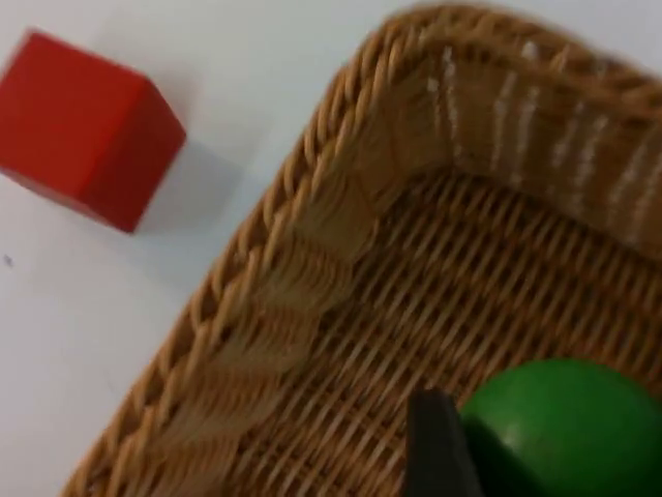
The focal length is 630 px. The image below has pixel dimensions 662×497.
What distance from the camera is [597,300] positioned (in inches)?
8.62

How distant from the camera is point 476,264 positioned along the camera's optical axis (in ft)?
0.73

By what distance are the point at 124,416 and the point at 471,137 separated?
144 mm

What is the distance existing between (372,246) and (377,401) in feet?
0.18

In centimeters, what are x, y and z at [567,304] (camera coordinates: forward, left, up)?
(21.9, -8.2, -1.3)

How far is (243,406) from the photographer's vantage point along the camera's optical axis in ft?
0.65

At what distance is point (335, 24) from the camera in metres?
0.27

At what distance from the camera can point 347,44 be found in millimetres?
263

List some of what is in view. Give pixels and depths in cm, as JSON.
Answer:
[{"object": "green ball", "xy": [565, 431], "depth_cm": 10.8}]

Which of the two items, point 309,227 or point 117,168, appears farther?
point 117,168

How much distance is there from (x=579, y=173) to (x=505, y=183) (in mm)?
26

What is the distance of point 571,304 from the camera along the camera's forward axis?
0.717 feet

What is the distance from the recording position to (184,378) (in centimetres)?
16.7

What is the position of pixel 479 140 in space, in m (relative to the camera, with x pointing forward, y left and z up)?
(0.221, -0.052, 0.044)

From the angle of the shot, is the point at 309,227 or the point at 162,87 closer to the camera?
the point at 309,227

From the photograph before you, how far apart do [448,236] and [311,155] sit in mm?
68

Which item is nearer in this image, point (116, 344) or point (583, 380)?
point (583, 380)

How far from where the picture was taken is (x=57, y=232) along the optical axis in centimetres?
24.5
